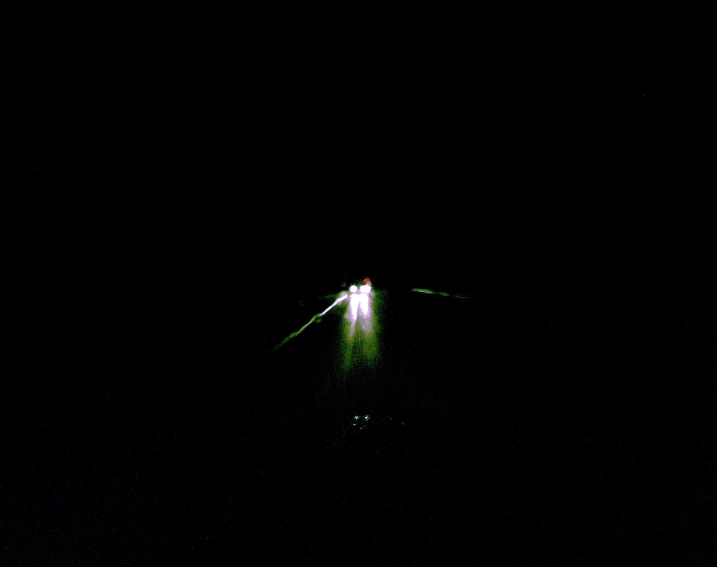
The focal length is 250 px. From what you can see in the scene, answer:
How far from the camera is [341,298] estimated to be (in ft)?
87.7

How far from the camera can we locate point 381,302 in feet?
68.0

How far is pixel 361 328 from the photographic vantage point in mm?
9631

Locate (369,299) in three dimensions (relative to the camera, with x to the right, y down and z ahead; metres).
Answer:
(0.99, 1.28, 25.43)

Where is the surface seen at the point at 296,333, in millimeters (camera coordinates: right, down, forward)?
(-2132, 1572, 8416)

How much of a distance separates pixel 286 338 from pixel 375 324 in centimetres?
394

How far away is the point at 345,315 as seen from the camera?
13.8 meters

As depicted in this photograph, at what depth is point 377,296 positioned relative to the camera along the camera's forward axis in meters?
28.4

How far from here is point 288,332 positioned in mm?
8013

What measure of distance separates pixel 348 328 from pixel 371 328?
87 centimetres

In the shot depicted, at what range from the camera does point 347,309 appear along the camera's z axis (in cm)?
1638

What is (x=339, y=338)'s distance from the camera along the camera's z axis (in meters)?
7.78

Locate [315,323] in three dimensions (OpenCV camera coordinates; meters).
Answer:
(-2.03, 1.68, 11.51)

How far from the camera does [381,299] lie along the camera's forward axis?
23961 millimetres
